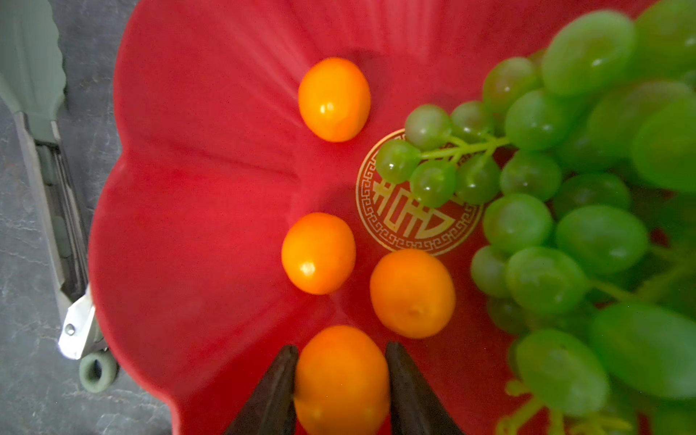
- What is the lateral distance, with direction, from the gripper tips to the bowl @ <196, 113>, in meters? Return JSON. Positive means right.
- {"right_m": -0.062}
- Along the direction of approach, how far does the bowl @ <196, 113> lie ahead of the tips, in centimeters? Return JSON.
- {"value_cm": 5.5}
